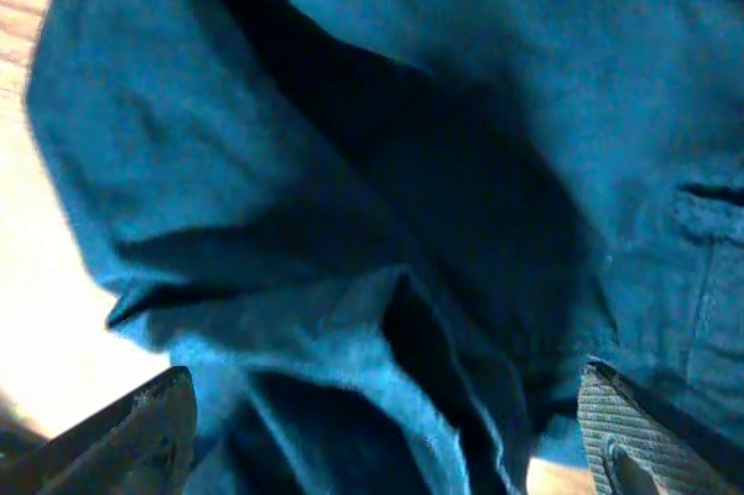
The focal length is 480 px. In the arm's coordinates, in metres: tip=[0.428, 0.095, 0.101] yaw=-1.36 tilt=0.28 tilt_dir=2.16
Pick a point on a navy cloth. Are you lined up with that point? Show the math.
Navy cloth: pixel (435, 182)
Where the gripper would land: (452, 200)
Offset right in the picture ≈ -0.007 m
Offset up in the picture ≈ 0.006 m
Picture right, in the arm's axes = (cos(yaw), sin(yaw)) = (cos(-1.36), sin(-1.36)) = (0.209, -0.978)
Picture up, in the arm's axes = (-sin(yaw), cos(yaw)) = (0.978, 0.209)
Move = offset right * picture right + offset up * picture up = -0.007 * (0.209, -0.978) + 0.006 * (0.978, 0.209) = (0.004, 0.008) m
Goal = tip + move = (0.428, 0.095) + (0.004, 0.008) = (0.432, 0.103) m
Distance to move = sqrt(0.004^2 + 0.008^2) = 0.009 m
Lined up (within 0.02 m)? 0.009 < 0.02, so yes
